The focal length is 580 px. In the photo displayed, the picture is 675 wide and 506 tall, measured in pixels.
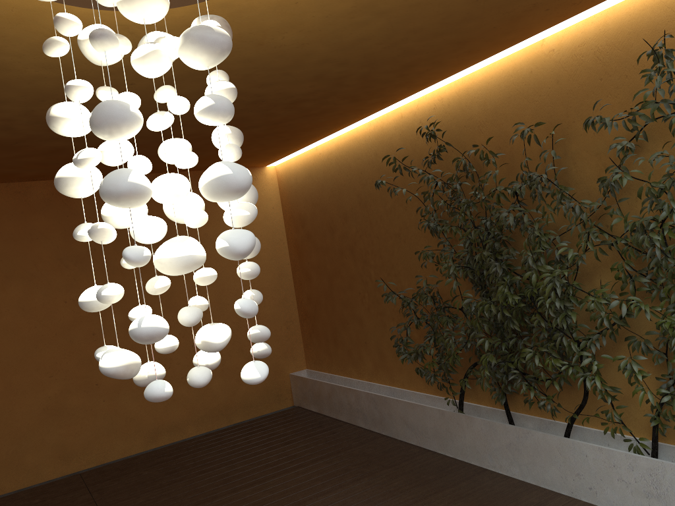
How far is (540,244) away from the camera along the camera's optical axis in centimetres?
381

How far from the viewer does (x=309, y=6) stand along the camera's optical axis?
9.08 feet

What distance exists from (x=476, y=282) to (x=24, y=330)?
14.6 ft

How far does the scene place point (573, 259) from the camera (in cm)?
338

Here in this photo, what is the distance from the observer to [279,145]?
606cm

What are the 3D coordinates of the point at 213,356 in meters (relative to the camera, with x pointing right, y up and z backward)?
(-0.46, -0.38, -2.16)

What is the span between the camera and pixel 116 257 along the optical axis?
6.32m

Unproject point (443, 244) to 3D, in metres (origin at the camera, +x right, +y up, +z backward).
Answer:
(0.85, 0.07, -4.66)

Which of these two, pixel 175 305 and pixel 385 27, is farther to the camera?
pixel 175 305

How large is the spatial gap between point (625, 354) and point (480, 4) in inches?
89.1

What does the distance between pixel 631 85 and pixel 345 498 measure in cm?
337

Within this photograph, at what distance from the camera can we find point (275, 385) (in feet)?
23.5

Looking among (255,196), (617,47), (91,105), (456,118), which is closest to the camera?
(255,196)

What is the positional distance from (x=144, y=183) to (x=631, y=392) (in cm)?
329

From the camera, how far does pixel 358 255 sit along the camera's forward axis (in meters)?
6.03

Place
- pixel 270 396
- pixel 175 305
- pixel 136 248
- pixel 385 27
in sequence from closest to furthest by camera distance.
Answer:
1. pixel 136 248
2. pixel 385 27
3. pixel 175 305
4. pixel 270 396

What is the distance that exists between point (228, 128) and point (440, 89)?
9.94 ft

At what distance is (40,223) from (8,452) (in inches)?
89.4

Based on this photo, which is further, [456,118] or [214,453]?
[214,453]

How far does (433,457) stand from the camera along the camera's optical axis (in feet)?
15.9

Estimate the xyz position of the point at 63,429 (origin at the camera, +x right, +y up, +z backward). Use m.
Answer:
(-2.78, -1.80, -5.93)

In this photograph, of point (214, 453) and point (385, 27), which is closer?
point (385, 27)

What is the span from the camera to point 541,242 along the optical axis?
3752 mm
